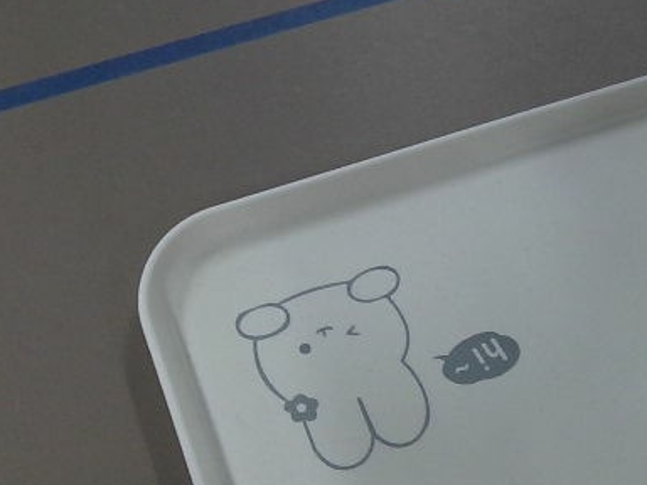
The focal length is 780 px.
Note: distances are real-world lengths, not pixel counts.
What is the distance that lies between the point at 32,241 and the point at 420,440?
152 millimetres

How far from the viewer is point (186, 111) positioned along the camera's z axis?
0.309 m

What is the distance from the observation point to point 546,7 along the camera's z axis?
0.346 metres

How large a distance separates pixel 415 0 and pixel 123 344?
0.191 meters

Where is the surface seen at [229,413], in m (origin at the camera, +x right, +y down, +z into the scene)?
(-0.031, 0.056, 0.253)

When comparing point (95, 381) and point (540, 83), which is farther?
point (540, 83)

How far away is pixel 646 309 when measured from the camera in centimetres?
28.1

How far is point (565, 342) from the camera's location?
0.273 meters

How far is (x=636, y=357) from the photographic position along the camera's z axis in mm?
272

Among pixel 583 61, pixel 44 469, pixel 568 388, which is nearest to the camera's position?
pixel 44 469

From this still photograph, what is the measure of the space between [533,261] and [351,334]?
7.3 centimetres

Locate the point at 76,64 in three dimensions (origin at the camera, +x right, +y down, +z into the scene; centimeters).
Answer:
(-9.7, -7.0, 31.6)

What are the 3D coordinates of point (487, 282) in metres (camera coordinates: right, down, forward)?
(0.059, 0.014, 0.282)

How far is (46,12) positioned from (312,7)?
109 mm

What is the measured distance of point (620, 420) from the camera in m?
0.261

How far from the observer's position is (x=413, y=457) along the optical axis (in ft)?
0.821

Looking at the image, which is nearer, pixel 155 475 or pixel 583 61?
pixel 155 475

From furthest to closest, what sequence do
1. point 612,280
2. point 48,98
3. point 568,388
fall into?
point 48,98 > point 612,280 > point 568,388

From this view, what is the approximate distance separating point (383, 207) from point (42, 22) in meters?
0.158

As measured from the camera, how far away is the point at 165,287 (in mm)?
269

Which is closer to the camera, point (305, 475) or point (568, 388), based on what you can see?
point (305, 475)

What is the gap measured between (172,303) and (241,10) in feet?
0.443

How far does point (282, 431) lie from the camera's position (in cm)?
25.1
